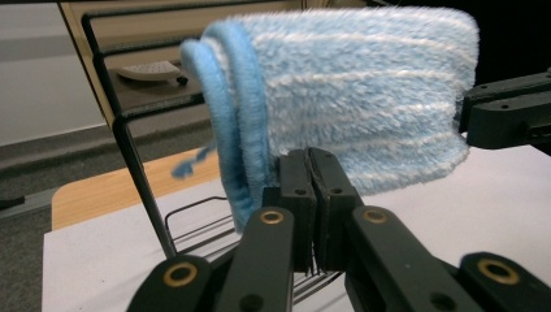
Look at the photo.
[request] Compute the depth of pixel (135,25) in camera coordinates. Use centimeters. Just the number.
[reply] 115.7
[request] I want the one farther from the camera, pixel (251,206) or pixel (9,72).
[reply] pixel (9,72)
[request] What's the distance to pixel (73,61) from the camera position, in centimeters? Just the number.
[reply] 109.8
